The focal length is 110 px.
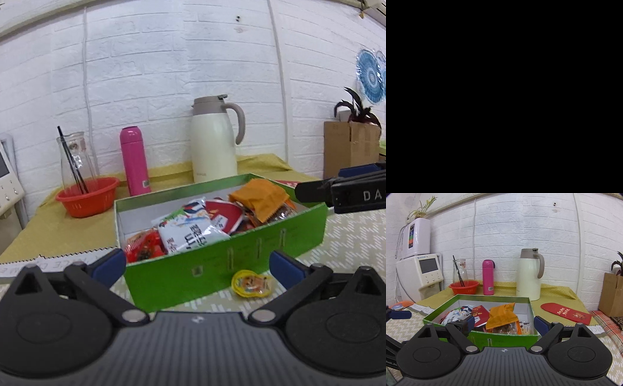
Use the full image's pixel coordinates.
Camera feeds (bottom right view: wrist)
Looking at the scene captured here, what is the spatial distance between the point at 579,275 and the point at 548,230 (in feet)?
1.07

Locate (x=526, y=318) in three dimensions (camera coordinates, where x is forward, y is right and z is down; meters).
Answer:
(0.372, 0.076, 0.103)

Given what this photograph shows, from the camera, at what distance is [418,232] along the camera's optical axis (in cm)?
50.8

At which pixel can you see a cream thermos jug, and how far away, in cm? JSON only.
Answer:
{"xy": [529, 276], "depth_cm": 51.9}

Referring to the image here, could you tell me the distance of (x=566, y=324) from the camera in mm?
324

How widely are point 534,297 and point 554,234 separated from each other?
38.1cm

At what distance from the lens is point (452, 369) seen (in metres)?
0.04

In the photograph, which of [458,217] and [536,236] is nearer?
[536,236]

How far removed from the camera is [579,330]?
76mm

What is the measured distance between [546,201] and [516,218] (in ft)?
0.76

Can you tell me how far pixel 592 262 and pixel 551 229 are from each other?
33.2cm

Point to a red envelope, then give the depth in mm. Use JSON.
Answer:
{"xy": [566, 313], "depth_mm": 390}

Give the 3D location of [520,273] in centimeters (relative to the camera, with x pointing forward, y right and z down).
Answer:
(54.6, 7.8, -7.8)

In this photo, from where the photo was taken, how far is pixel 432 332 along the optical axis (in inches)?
2.50

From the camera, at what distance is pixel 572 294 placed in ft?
1.89

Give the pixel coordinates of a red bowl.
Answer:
(464,286)

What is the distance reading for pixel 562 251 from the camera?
21.74 inches

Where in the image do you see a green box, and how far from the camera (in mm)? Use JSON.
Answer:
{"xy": [504, 338], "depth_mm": 193}

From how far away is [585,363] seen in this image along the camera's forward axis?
0.03 m

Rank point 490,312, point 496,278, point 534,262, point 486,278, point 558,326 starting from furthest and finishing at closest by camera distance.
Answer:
point 496,278 > point 486,278 > point 534,262 > point 490,312 > point 558,326

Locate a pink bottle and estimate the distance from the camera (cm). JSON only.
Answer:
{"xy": [488, 277], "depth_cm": 60.6}

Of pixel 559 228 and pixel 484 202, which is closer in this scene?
pixel 559 228
